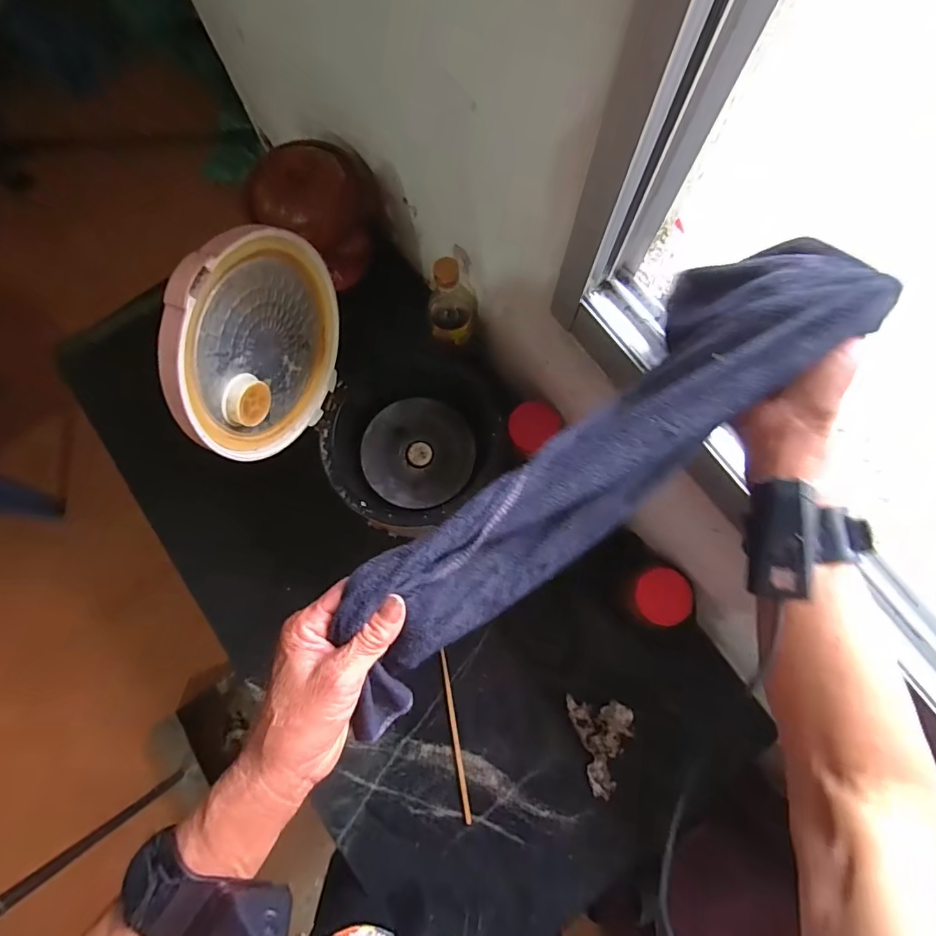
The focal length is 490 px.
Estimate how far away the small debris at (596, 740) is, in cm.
70.8
